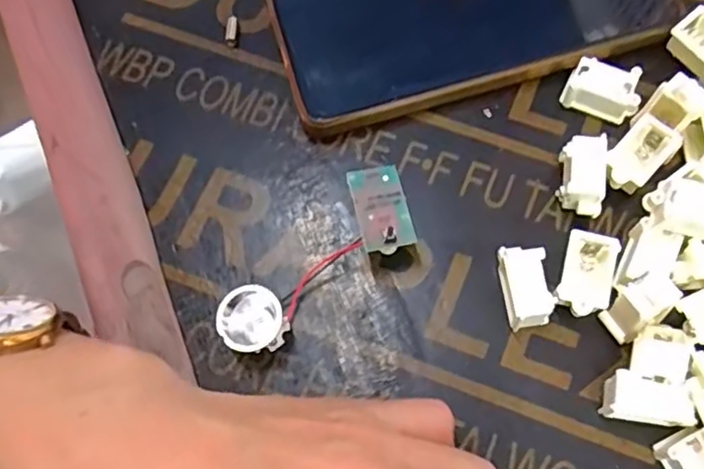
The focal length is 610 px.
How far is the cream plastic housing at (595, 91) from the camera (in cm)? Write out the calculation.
Edges: (568, 78), (641, 102)
Physical size ≈ 3.1 cm
Size in pixels = √((641 − 568)² + (102 − 78)²) = 77 px
Depth = focal length × physical size / size in pixels = 610 × 3.1 / 77 = 24.6 cm
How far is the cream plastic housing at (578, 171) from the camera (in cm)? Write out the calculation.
Edges: (585, 135), (578, 215)
Physical size ≈ 3.1 cm
Size in pixels = √((585 − 578)² + (215 − 135)²) = 80 px
Depth = focal length × physical size / size in pixels = 610 × 3.1 / 80 = 23.6 cm
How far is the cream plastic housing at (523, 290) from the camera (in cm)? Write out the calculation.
Edges: (517, 246), (534, 327)
Physical size ≈ 3.0 cm
Size in pixels = √((534 − 517)² + (327 − 246)²) = 83 px
Depth = focal length × physical size / size in pixels = 610 × 3.0 / 83 = 22.0 cm
